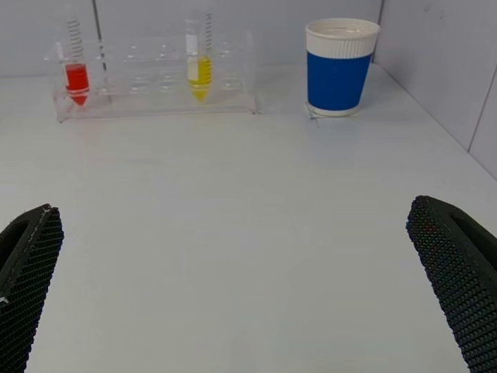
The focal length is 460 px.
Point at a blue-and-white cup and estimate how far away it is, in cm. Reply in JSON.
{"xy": [342, 38], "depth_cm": 46.3}
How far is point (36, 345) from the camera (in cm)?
27.7
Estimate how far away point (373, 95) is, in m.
0.576
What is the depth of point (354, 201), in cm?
38.7
